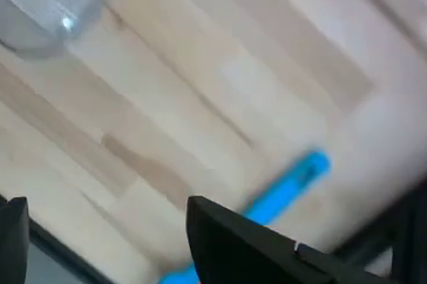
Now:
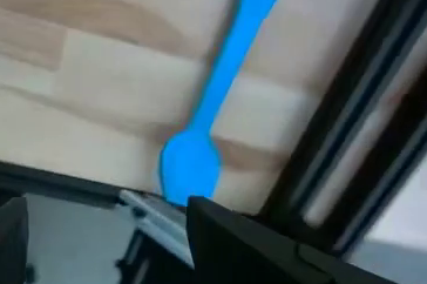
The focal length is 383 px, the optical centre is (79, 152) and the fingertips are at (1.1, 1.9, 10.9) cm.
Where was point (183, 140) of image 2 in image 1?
[179, 280]
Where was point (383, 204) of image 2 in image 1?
out of view
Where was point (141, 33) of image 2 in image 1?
[179, 198]
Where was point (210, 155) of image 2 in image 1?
out of view
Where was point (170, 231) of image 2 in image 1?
out of view
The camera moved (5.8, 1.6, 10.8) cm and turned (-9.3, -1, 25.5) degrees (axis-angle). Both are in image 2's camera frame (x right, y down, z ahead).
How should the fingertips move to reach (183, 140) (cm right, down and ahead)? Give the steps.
In image 1: (179, 280)
Lens distortion: small
Corrected for the turn = (179, 280) rotated by (9.3, 1, -25.5) degrees = (214, 162)
Shift in x = 214 - 183 = 31 px
Pixels from centre = 214 - 79 = 135 px
Depth = (focal length · move right - pixels from centre · move ahead) / shift = (383 · 5.8 - 135 · 10.8) / 31 = (2221.4 - 1458) / 31 = 763.4 / 31 = 24.6 cm
Right of the camera = (x - centre x) · depth / focal length = (183 - 79) · 24.6 / 383 = 6.7 cm
Down from the camera = (y - centre y) · depth / focal length = (140 - 152) · 24.6 / 383 = -0.8 cm
From the fingertips = (right, down, depth) - fingertips = (6.7, -0.8, 24.6) - (1.1, 1.9, 10.9) = (5.6, -2.7, 13.7) cm
Is that point where the fingertips would close? no
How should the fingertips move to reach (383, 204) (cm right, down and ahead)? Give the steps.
In image 1: out of view, so can't triangulate
Depth ≈ 27.5 cm
Right of the camera ≈ 22.1 cm
Down from the camera ≈ 3.8 cm
From the fingertips = (right, down, depth) - fingertips = (22.1, 3.8, 27.5) - (1.1, 1.9, 10.9) = (21.0, 1.9, 16.6) cm
Is that point where the fingertips would close? no
